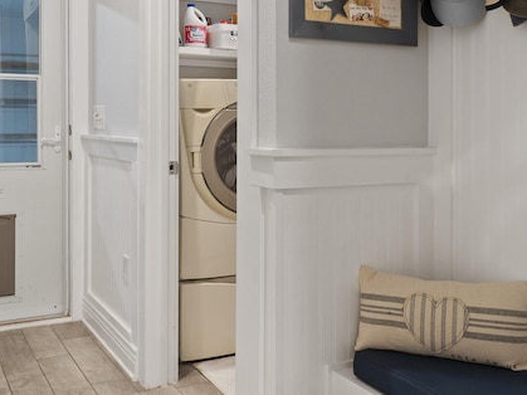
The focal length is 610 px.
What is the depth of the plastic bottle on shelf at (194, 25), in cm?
293.8
